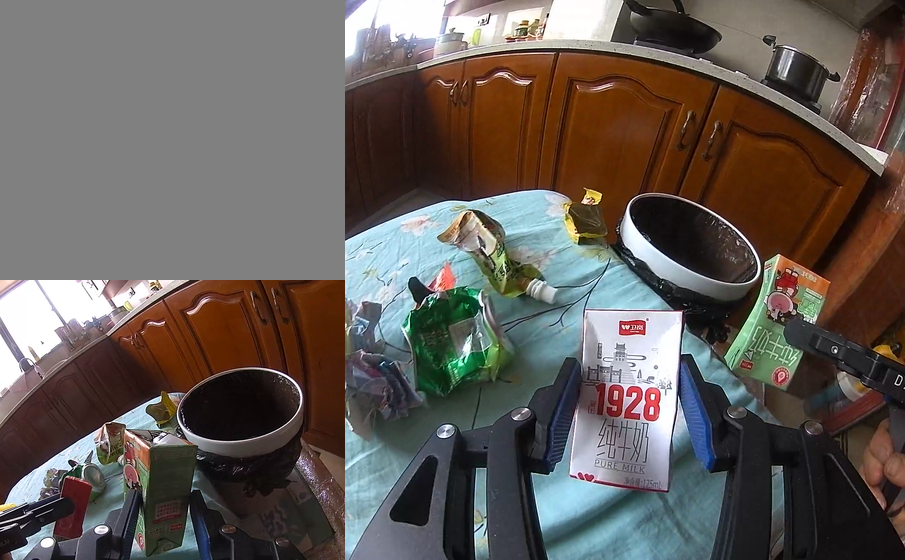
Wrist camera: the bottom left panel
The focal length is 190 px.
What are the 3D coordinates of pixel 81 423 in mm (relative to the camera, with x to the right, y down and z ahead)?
(-775, 8, 1472)

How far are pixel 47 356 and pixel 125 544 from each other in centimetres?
204.8

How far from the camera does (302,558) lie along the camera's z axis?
0.152ft

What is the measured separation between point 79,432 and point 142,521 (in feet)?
5.19

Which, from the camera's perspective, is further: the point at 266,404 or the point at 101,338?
the point at 101,338

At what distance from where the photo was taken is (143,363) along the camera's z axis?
1.31 metres

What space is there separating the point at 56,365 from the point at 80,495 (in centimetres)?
179.5

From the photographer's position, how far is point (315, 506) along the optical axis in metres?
0.28

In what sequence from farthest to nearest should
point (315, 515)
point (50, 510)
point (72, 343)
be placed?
1. point (72, 343)
2. point (315, 515)
3. point (50, 510)

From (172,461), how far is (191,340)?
0.81m

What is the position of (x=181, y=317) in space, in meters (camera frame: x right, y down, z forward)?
(0.042, -0.454, 0.727)

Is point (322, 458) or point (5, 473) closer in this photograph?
point (322, 458)

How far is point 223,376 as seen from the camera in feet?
1.16

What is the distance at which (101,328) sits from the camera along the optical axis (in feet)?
5.47

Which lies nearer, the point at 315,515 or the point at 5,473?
the point at 315,515

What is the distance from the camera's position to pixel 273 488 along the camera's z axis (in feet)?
0.73

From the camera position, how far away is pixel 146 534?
0.319 ft

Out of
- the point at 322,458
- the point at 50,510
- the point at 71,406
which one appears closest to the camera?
the point at 50,510

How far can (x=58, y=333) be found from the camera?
1488 mm

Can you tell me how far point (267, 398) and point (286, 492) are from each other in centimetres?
21.3

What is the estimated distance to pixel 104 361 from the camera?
1.46m

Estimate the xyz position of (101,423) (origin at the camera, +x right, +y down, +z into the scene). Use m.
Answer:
(-0.627, 0.021, 1.568)

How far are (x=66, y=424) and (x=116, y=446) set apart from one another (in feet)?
4.31
